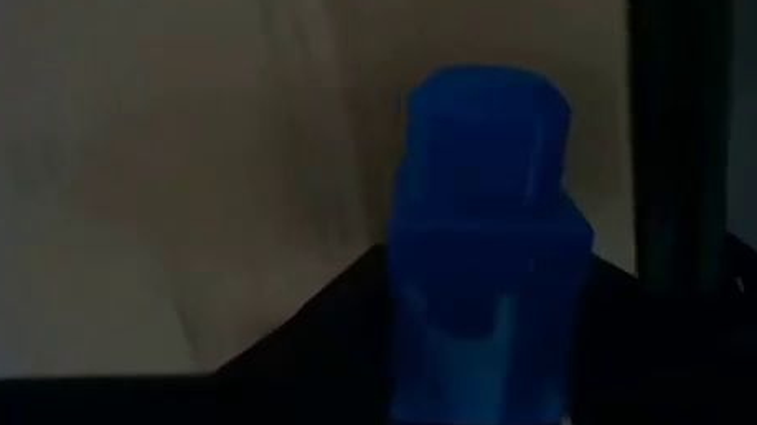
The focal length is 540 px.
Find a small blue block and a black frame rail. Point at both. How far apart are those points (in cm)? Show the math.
Small blue block: pixel (480, 256), depth ~ 8.1 cm
Black frame rail: pixel (675, 93), depth ~ 11.0 cm
Gap across the image ~ 5.2 cm
Depth gap = 11.0 - 8.1 = 2.9 cm
Distance = sqrt(gap across the image**2 + depth gap**2) = sqrt(5.2**2 + 2.9**2) = 6.0 cm
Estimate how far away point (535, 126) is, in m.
0.081
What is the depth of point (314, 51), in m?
0.103
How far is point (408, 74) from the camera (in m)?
0.105
